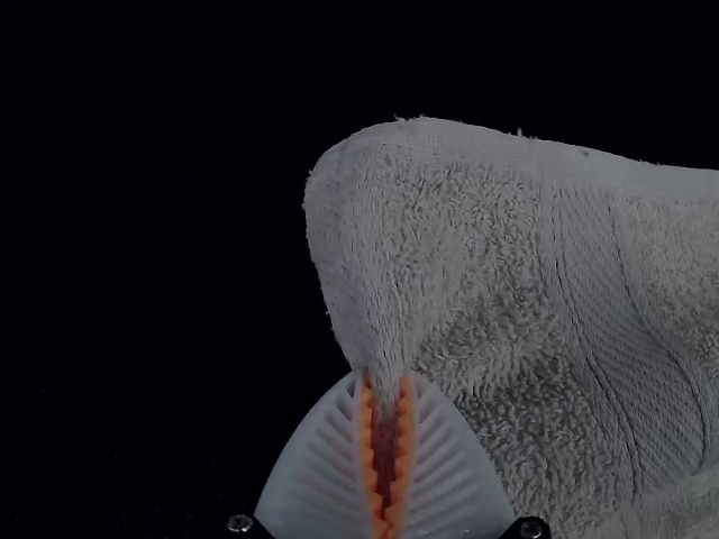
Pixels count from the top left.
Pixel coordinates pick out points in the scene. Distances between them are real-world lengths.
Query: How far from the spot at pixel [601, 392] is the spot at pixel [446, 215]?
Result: Approximately 2.4 inches.
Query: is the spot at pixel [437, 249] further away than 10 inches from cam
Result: No.
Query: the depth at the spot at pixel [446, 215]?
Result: Approximately 6.0 inches.
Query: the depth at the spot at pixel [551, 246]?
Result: Approximately 6.2 inches.
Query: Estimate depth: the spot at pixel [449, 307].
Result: Approximately 5.8 inches.
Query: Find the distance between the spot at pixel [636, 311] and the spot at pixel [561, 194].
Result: Approximately 1.5 inches.
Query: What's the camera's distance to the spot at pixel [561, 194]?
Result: Approximately 6.3 inches.
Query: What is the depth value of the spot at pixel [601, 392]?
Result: Approximately 5.9 inches.
